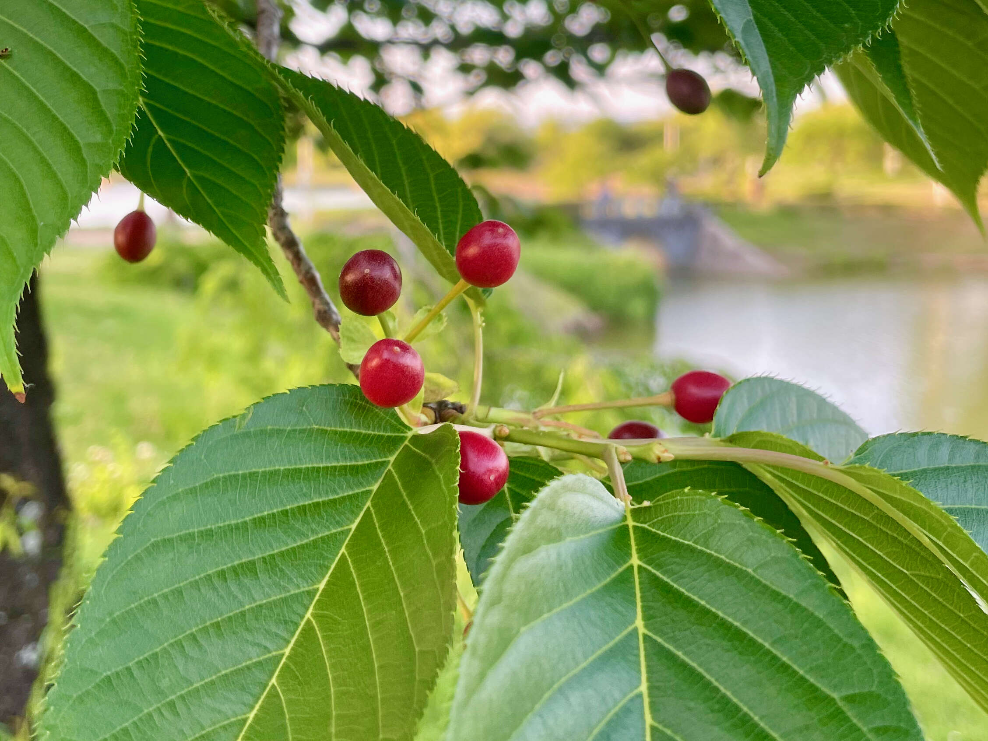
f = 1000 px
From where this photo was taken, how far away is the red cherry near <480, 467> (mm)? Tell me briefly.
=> Approximately 140 millimeters.
